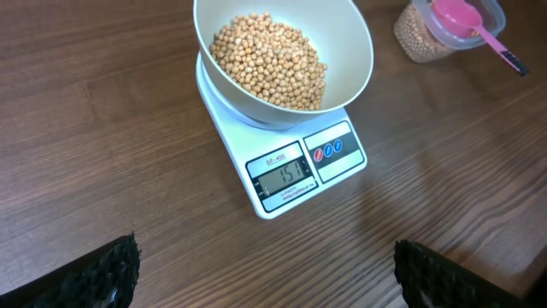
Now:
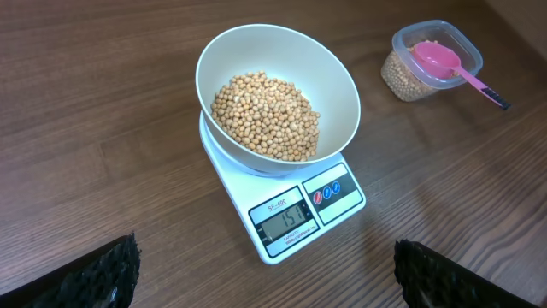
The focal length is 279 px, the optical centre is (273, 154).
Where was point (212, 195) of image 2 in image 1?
[207, 146]
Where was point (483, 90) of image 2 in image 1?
[502, 53]
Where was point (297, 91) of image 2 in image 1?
[305, 40]
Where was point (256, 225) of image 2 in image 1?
[253, 179]
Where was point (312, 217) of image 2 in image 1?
[311, 174]
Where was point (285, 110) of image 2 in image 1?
[291, 58]
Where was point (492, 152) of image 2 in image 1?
[499, 122]
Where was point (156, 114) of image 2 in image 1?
[149, 55]
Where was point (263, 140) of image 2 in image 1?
[265, 88]
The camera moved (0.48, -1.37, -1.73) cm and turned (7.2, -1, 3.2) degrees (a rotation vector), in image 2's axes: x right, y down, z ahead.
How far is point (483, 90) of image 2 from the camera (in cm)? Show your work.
Same point in image 1: (502, 53)
Lens distortion: small
Corrected for the turn = (502, 53) rotated by (-7.2, 1, -3.2) degrees = (496, 78)
Parallax in x = 496 - 483 = 13 px
Pixels from centre = 496 - 273 = 223 px
Depth = (focal length * move right - pixels from centre * move ahead) / parallax = (279 * 0.48 - 223 * (-1.73)) / 13 = (133.92 - (-385.79)) / 13 = 519.71 / 13 = 40.0 cm
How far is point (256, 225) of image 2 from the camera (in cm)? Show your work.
Same point in image 1: (253, 179)
Lens distortion: small
Corrected for the turn = (253, 179) rotated by (-7.2, 1, -3.2) degrees = (260, 216)
Parallax in y = 216 - 225 = -9 px, too small to triangulate
Depth by eye: about 28.8 cm
